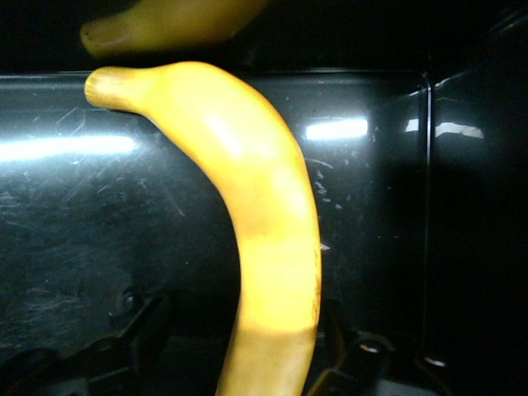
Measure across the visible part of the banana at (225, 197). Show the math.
Actual size ≈ 13.3 cm
Endpoints: (168, 65), (305, 380)
Size in the image = sqrt((305 - 168)^2 + (380 - 65)^2) = 344 px
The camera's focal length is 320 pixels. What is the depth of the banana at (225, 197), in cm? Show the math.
Depth = focal length * actual size / size in the image = 320 * 13.3 / 344 = 12.4 cm
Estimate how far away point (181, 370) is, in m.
0.160
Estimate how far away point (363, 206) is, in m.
0.157
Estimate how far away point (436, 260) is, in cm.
15.5
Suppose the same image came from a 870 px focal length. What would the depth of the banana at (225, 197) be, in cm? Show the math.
Depth = focal length * actual size / size in the image = 870 * 13.3 / 344 = 33.6 cm
